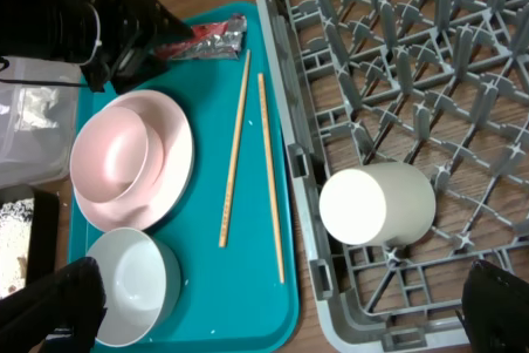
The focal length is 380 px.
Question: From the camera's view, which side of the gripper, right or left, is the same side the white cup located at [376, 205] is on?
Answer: Right.

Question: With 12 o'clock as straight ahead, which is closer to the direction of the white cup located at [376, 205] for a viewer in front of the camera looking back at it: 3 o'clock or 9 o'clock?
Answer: 9 o'clock.

